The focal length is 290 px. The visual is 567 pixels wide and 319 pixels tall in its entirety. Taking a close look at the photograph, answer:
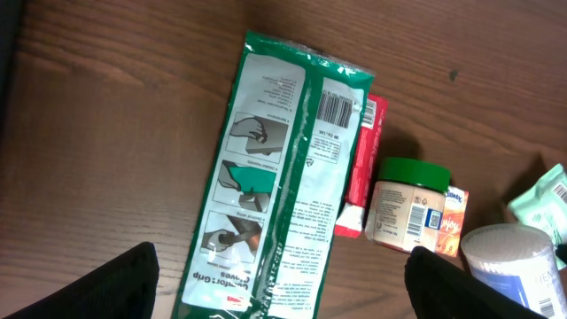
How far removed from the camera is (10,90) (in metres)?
0.23

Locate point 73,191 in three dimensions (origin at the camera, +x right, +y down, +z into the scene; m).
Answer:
(-0.181, 0.027, 0.244)

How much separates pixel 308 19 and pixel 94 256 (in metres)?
0.30

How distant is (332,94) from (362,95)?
0.04 metres

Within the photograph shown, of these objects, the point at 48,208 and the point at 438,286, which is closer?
the point at 438,286

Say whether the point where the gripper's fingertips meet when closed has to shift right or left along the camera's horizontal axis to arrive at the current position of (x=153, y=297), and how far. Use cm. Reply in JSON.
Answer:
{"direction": "left", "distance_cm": 4.2}

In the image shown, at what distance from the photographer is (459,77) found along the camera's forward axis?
350 mm

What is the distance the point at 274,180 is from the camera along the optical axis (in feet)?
0.88

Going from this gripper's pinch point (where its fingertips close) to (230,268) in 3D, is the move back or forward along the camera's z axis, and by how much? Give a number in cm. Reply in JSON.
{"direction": "forward", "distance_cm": 16.5}

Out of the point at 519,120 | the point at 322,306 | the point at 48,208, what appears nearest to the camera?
the point at 48,208

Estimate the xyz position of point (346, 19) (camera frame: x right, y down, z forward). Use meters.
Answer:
(0.067, -0.154, 0.315)

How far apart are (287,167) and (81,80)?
0.20m

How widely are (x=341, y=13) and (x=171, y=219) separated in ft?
0.91

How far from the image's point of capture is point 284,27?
11.69 inches

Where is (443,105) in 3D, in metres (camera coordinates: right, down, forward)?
(0.189, -0.066, 0.343)

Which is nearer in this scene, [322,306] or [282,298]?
[282,298]

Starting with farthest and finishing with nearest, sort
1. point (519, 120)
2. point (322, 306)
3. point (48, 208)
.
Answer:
point (519, 120), point (322, 306), point (48, 208)

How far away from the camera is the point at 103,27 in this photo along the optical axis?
254 millimetres

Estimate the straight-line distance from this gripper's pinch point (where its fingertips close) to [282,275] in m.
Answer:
0.19

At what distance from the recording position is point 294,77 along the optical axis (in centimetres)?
28.2

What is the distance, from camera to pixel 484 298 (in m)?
0.06

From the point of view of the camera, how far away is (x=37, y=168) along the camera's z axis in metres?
0.24

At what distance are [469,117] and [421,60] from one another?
9.5cm

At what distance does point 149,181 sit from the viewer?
26.0 cm

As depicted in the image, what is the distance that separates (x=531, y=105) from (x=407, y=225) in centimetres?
28.3

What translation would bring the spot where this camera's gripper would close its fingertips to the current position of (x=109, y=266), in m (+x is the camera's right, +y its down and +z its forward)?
(-0.045, -0.006, -0.021)

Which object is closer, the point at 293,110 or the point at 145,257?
the point at 145,257
